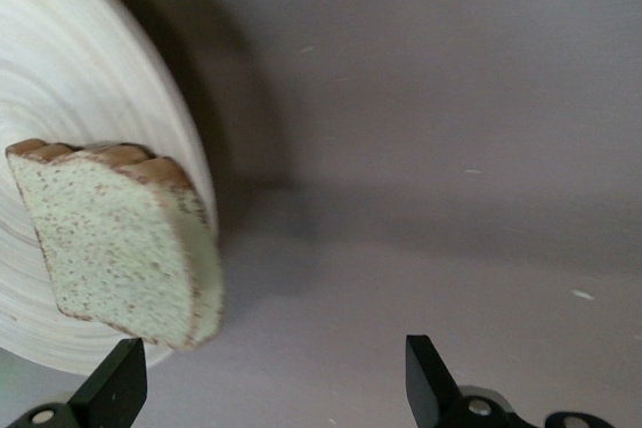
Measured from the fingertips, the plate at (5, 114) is 21.3 cm away.
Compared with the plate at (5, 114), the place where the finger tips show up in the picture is lower.
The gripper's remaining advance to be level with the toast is 7.1 cm.
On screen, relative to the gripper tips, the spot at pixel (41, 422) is lower.
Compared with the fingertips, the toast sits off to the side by 8.6 cm to the left.
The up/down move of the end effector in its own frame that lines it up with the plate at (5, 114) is 8.9 cm up.
